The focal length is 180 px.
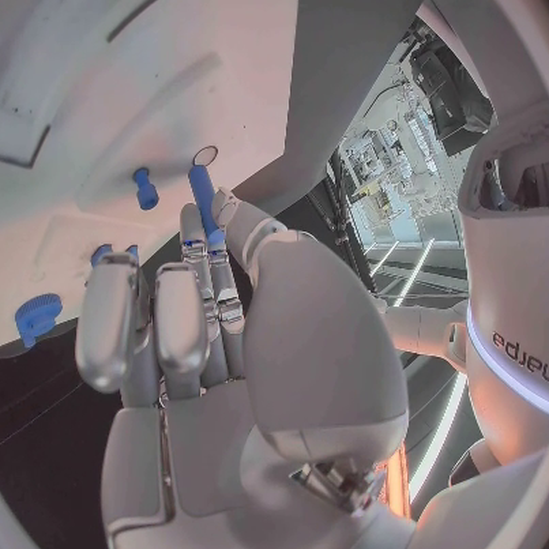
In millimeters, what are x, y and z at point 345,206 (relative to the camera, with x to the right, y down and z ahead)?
(258, -195, 624)

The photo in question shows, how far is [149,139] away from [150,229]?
10.7 centimetres

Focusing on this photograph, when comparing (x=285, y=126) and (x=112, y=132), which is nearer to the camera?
(x=112, y=132)

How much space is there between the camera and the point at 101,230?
0.107 meters

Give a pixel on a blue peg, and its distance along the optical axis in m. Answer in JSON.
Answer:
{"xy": [202, 196], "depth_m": 0.126}

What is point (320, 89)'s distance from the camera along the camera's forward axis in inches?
5.64

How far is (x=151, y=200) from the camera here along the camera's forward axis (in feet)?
0.311

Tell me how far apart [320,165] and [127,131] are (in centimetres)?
40.9

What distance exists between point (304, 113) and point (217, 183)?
11.4 cm

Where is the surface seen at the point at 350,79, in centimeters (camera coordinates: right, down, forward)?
(8.6, -16.6, 14.6)

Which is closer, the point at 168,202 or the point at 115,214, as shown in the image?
the point at 115,214

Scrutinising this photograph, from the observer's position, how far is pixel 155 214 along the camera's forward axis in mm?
150

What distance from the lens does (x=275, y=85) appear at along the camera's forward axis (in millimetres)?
110

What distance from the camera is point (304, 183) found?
0.473m

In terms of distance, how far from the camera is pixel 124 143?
0.069 m

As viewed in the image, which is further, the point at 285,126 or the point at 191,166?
the point at 285,126

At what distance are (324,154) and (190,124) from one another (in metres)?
0.317

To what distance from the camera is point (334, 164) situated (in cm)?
57.0
